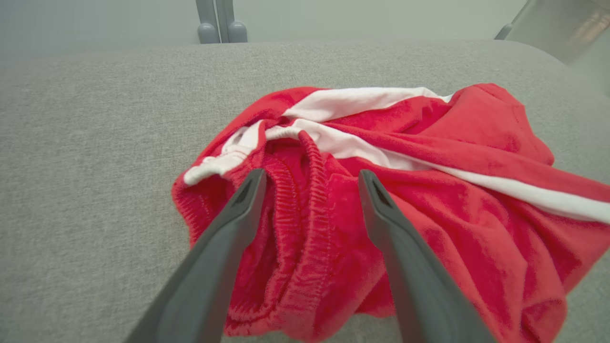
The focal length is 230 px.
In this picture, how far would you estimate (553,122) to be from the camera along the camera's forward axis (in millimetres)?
249

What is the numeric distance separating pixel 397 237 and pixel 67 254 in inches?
6.47

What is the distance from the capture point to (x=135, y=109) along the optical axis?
0.179 m

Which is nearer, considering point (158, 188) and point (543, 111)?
point (158, 188)

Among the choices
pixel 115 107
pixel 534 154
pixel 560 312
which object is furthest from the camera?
pixel 115 107

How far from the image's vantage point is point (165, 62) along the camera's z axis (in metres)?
0.222

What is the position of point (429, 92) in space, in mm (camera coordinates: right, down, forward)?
(110, -63, 203)

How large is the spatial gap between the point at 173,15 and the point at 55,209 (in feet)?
1.652

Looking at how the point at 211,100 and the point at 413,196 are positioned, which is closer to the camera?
the point at 413,196

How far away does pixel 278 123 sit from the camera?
5.52 inches

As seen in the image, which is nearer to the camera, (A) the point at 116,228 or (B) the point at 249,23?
(A) the point at 116,228

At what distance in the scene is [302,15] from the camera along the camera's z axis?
561mm

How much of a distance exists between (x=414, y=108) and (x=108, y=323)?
22.1cm

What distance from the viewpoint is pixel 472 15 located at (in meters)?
0.720

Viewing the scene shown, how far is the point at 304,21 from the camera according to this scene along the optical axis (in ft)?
1.884

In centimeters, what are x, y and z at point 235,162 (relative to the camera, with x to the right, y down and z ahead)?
(-3.2, -0.1, 10.8)

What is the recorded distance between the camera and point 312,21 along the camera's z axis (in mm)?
579

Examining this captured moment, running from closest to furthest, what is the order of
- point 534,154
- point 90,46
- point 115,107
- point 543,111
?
point 534,154 → point 115,107 → point 543,111 → point 90,46

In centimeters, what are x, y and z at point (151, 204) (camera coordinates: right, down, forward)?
(-9.2, 2.4, 13.8)

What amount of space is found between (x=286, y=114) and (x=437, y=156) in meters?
0.091

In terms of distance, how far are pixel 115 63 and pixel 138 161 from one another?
0.434 feet

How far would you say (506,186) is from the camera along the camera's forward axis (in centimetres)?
12.0

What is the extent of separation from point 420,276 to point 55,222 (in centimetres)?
18.4
